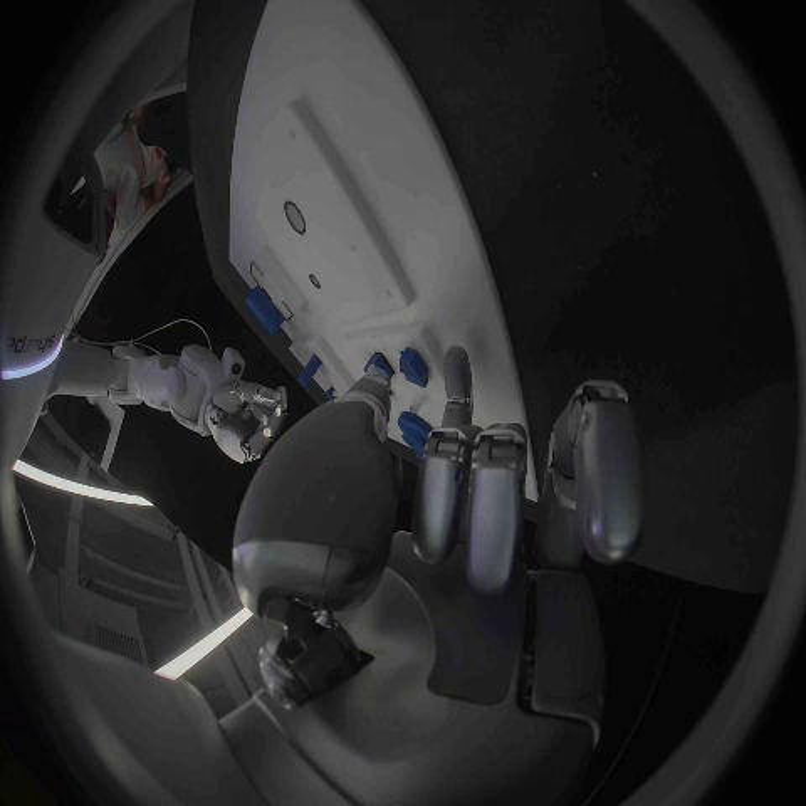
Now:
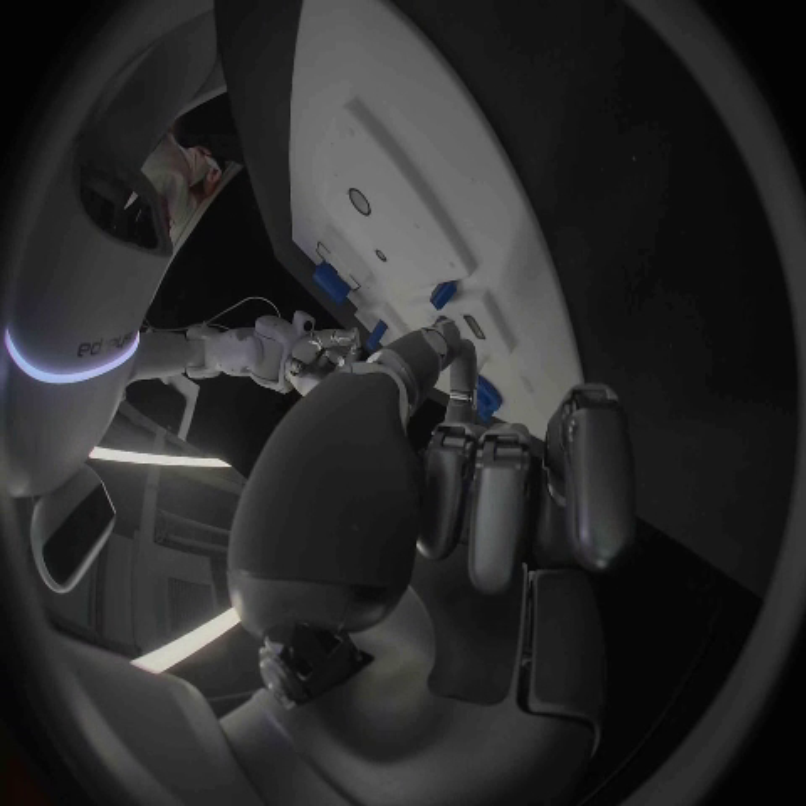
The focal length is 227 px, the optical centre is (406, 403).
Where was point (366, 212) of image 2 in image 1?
[301, 230]
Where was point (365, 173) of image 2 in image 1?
[303, 185]
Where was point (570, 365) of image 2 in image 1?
[511, 402]
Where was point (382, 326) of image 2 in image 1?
[315, 361]
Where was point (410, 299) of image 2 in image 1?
[345, 333]
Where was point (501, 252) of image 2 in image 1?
[441, 280]
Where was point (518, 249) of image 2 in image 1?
[460, 276]
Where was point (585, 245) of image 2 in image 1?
[533, 272]
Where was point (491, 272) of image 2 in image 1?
[430, 303]
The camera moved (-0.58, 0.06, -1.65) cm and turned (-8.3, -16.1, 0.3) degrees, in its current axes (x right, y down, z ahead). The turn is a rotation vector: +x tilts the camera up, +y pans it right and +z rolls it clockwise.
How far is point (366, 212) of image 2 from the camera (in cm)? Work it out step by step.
Match in image 1: (301, 230)
Lens distortion: too large to triangulate
Depth ≈ 14.9 cm
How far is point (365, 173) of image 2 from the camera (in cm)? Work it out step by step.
Match in image 1: (303, 185)
Lens distortion: too large to triangulate
Depth ≈ 11.5 cm
